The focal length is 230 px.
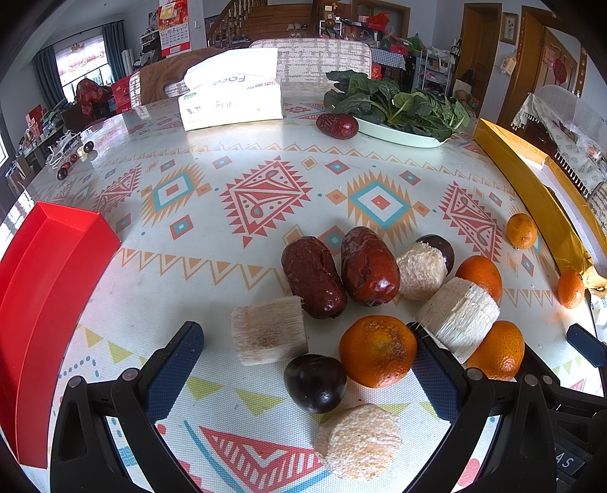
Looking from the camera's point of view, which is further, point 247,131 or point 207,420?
point 247,131

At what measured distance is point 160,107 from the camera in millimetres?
408

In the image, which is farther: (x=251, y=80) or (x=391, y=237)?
(x=251, y=80)

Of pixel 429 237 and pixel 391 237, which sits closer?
pixel 429 237

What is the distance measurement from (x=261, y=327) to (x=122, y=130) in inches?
21.71

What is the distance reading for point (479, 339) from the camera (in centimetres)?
8.0

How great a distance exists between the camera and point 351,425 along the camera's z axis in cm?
8.0

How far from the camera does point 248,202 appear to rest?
0.175 meters

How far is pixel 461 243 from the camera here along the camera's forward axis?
0.152 metres

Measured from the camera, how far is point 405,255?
0.109 meters

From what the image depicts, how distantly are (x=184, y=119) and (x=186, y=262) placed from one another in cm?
23.4

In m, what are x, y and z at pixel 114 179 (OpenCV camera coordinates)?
(-0.240, -0.097, 0.214)

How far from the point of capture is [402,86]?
2790mm

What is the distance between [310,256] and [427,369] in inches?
2.94

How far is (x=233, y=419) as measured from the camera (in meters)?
0.088

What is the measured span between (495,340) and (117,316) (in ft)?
0.722

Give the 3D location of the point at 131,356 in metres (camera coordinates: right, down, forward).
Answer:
(-0.101, 0.060, 0.101)
